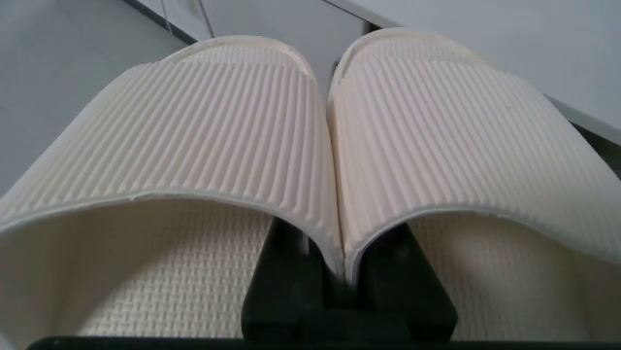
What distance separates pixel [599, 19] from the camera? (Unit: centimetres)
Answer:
33 centimetres
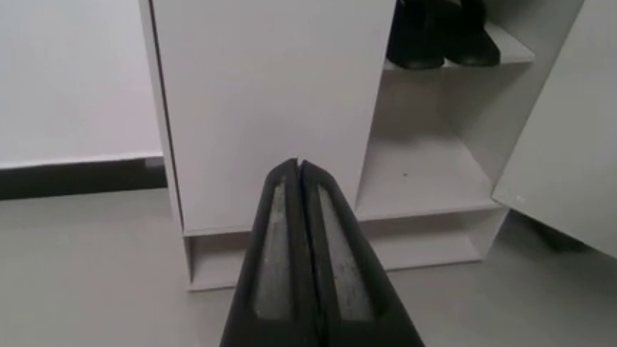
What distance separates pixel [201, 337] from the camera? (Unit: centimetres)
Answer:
77 centimetres
